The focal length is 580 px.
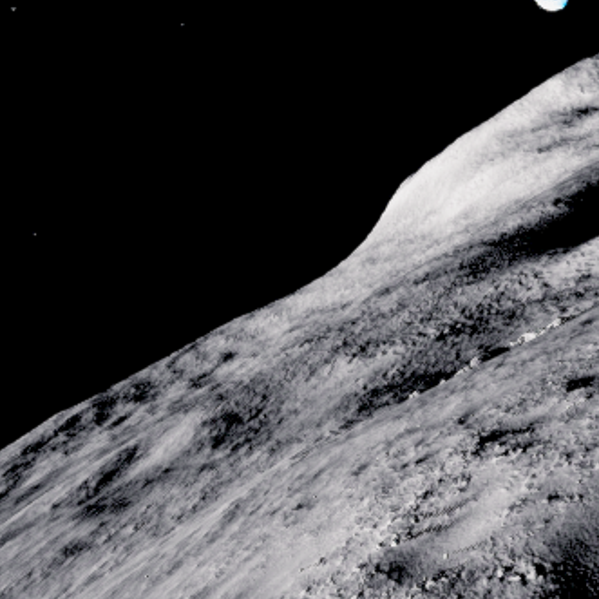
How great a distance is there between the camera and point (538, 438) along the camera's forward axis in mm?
4170

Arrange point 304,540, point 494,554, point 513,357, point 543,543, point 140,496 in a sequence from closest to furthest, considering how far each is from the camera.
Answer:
point 543,543
point 494,554
point 304,540
point 513,357
point 140,496

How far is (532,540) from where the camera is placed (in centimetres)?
250

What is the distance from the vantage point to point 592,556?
2047 mm

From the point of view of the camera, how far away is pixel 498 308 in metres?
53.9

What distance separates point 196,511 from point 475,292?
46450mm

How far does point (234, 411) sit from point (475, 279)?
120 ft

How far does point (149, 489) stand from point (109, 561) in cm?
2288

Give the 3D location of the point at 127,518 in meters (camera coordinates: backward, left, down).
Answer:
(-47.14, 13.40, 17.71)

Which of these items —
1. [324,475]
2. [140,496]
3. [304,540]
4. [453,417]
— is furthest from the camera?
[140,496]

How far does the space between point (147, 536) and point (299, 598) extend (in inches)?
1346

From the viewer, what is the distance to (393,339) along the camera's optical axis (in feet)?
224

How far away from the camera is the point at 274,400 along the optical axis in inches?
2784

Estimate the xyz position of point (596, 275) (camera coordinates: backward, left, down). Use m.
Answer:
(-44.95, -24.40, -1.96)

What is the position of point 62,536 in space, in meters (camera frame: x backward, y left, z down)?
(-54.58, 21.10, 21.89)

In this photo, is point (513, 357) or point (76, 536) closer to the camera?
point (513, 357)

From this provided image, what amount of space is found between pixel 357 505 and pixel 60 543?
53629mm

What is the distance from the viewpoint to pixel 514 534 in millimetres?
2685

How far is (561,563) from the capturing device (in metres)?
2.13

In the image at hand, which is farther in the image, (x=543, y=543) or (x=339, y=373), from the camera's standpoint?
(x=339, y=373)

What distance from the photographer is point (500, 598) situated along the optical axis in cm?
217

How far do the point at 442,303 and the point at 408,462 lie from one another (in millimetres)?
68954

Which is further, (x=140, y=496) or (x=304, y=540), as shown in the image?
(x=140, y=496)
